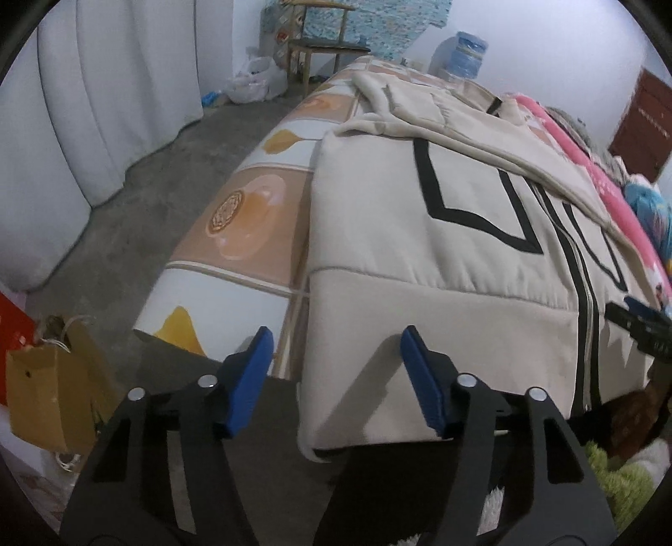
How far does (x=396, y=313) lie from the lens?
0.129 m

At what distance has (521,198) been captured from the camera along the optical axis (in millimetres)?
215

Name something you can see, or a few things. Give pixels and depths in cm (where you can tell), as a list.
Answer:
- cream jacket [420, 252]: 14.8 cm
- wooden chair [319, 42]
- bed sheet [252, 219]: 15.7 cm
- water bottle [466, 53]
- brown paper bag [51, 387]

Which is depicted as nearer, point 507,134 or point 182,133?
point 507,134

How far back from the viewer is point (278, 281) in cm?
14.1

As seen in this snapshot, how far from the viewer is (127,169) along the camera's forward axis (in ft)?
2.840

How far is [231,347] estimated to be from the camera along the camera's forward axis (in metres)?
0.120

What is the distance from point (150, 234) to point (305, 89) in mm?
1180

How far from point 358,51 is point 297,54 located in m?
0.431

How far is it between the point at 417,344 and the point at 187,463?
0.092 m

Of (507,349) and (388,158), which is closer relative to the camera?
(507,349)

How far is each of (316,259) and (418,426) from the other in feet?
0.336

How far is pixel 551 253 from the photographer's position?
172 mm

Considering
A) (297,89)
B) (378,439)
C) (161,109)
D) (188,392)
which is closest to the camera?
(188,392)

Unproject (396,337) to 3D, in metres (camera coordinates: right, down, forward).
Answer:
(0.029, 0.035, 0.123)

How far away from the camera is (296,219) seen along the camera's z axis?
16.0 cm

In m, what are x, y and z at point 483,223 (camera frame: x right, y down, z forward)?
(0.111, -0.034, 0.172)

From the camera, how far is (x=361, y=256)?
0.140 meters
